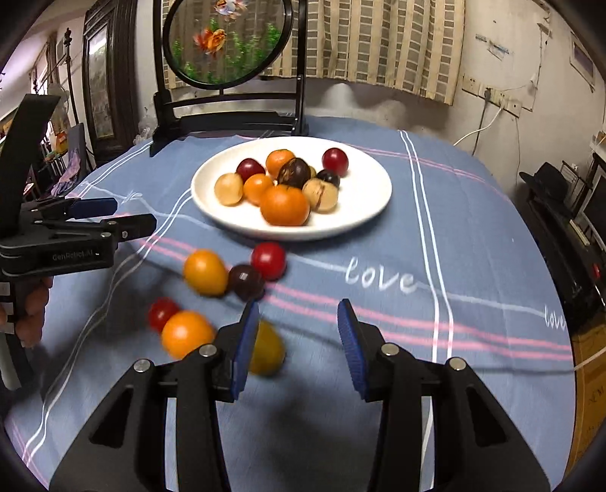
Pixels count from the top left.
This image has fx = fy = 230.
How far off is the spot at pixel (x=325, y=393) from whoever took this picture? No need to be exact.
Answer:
14 centimeters.
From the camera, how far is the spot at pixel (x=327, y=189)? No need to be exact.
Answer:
25 centimeters.
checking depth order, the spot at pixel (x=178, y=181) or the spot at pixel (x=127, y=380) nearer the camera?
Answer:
The spot at pixel (x=127, y=380).
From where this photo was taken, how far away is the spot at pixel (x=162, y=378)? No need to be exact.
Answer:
6 centimeters.
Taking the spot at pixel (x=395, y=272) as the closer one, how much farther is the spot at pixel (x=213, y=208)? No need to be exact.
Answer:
6 centimeters.
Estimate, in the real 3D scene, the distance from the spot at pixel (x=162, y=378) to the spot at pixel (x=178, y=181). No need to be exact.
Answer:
33 centimeters.
